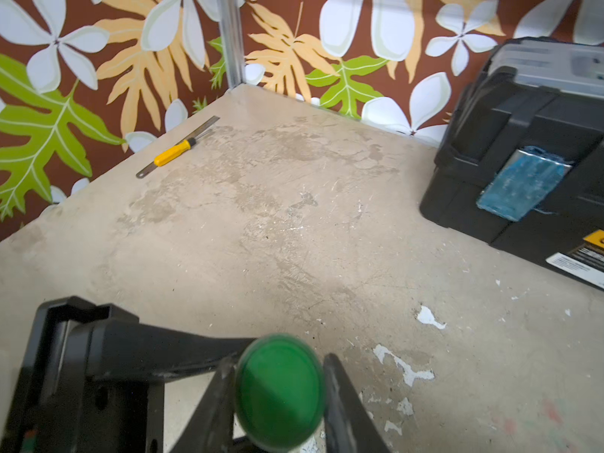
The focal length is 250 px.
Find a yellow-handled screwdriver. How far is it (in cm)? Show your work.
Position in the image: (174, 151)
Edges: (137, 177), (215, 122)
Size in the image = √((215 - 137)² + (177 - 122)²) = 95 px
Real size ≈ 20.3 cm
Depth = focal length · real size / size in the image = 250 · 20.3 / 95 = 53.4 cm
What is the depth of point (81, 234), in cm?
39.4
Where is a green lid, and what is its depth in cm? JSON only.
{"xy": [280, 378], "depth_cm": 8.7}
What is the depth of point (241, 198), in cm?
42.7
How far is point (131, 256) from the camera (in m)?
0.37
